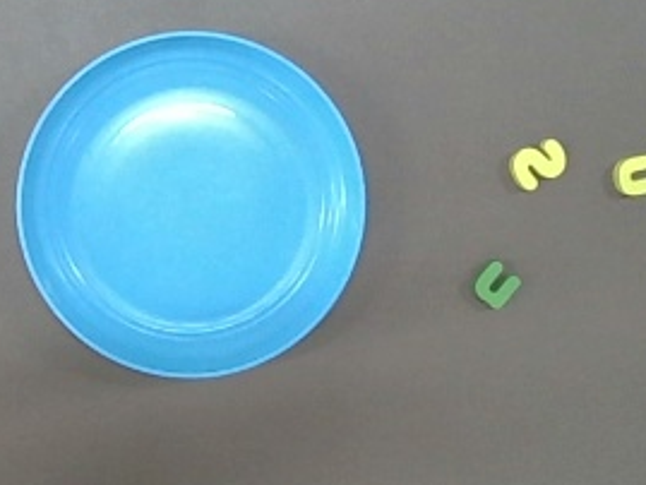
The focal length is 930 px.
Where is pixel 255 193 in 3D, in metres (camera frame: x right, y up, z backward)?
(-0.041, 0.029, -0.547)

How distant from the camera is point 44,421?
21.49 inches

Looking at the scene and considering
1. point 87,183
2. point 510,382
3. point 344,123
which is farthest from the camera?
point 510,382

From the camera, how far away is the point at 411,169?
22.47 inches

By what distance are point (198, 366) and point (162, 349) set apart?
23mm

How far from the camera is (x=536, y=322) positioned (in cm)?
59.8

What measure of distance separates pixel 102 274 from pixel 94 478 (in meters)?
0.13

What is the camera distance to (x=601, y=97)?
588mm

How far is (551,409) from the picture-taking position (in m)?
0.61

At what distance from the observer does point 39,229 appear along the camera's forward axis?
51.4 cm

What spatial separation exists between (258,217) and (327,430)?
0.463 ft

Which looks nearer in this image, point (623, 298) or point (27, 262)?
point (27, 262)

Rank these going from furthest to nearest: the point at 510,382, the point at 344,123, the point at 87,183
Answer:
1. the point at 510,382
2. the point at 344,123
3. the point at 87,183

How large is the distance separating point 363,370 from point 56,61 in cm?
26.2

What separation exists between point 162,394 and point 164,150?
0.15m

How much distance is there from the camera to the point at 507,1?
0.57 m

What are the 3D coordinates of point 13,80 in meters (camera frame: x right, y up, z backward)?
(-0.179, 0.094, -0.518)

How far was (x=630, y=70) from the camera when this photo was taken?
590 millimetres

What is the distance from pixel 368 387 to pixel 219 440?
97 mm

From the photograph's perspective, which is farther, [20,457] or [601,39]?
[601,39]

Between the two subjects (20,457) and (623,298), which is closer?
(20,457)

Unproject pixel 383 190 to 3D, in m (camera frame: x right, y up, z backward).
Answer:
(0.034, 0.031, -0.569)

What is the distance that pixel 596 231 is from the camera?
0.60 meters
